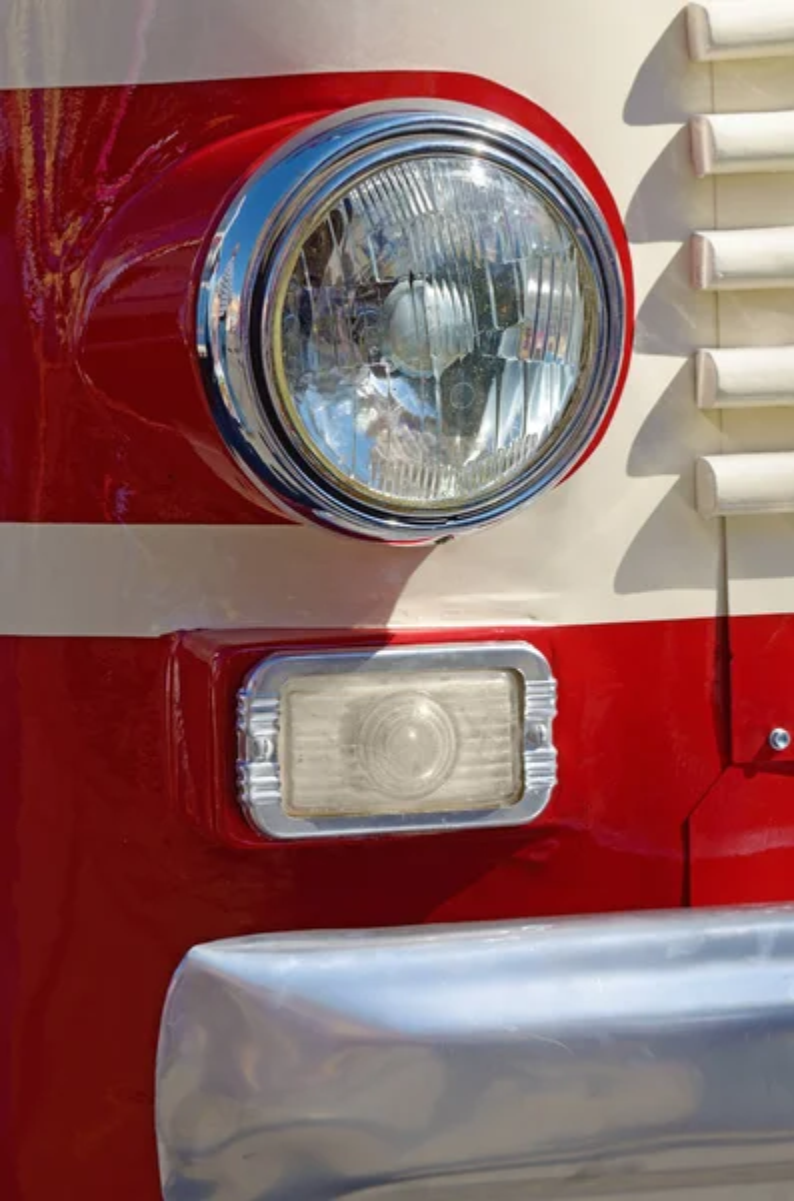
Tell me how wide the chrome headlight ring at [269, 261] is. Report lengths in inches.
8.3
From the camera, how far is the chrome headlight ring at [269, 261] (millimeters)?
1166
